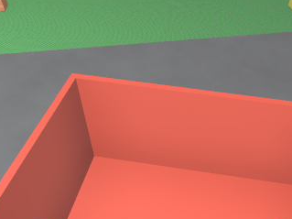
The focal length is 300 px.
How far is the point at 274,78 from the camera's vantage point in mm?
286

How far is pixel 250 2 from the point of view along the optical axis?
2.152 metres

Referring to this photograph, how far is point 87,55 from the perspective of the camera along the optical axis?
31.9cm

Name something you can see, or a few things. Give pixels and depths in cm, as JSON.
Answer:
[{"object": "bin", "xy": [182, 192], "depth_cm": 19.9}]

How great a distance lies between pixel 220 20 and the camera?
195.2 centimetres

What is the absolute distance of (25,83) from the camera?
28.9 centimetres

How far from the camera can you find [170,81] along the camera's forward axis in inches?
11.23

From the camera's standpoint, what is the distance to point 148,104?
0.174 metres
